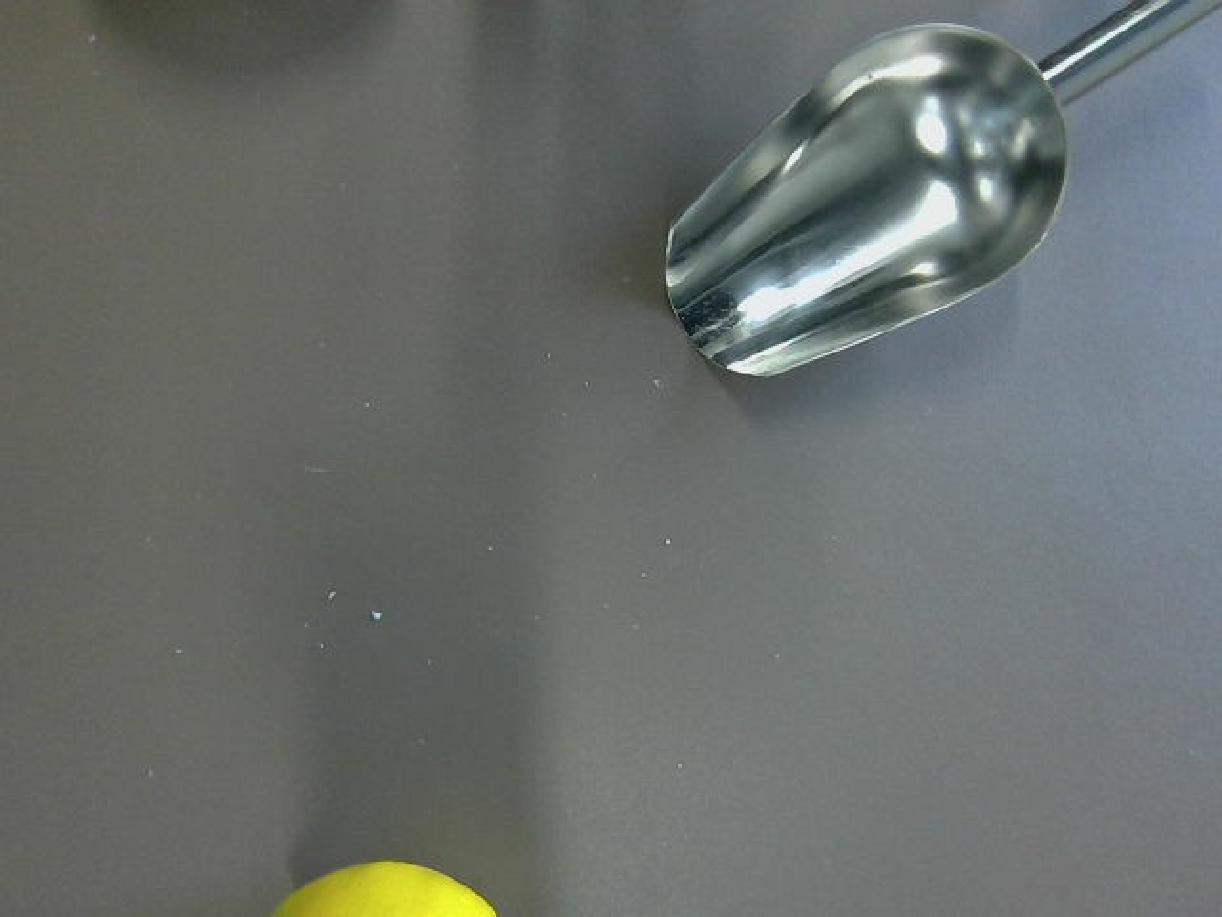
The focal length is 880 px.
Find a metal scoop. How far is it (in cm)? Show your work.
Pixel: (905, 182)
Opposite edges: (853, 54), (1027, 251)
Span in pixels = √((1027 − 853)² + (251 − 54)²) = 263 px
Real span ≈ 9.4 cm
Distance = focal length × real span / span in pixels = 880 × 9.4 / 263 = 31.5 cm
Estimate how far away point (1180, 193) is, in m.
0.350
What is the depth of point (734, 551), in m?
0.347
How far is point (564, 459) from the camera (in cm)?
35.0
